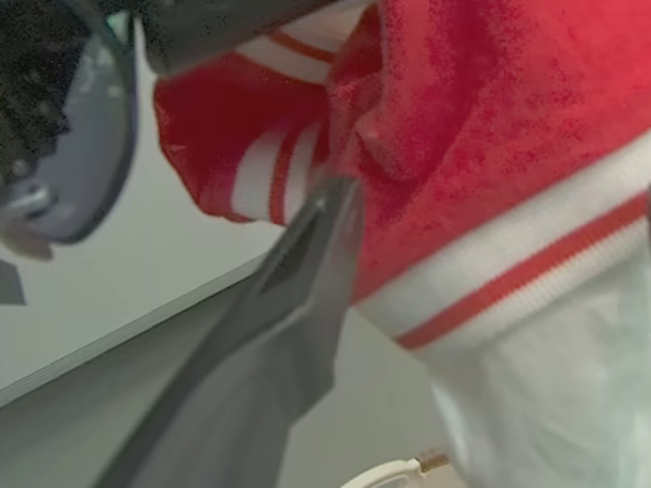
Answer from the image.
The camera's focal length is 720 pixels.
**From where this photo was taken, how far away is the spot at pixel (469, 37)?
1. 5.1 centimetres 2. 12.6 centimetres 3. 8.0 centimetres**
2.

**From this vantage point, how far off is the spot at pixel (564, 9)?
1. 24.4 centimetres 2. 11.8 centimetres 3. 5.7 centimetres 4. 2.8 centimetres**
2.

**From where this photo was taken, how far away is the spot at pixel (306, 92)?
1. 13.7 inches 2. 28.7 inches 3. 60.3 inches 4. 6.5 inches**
4.

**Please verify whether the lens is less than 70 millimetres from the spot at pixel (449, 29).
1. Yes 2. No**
2.

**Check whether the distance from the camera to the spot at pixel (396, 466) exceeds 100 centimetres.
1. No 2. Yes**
1.

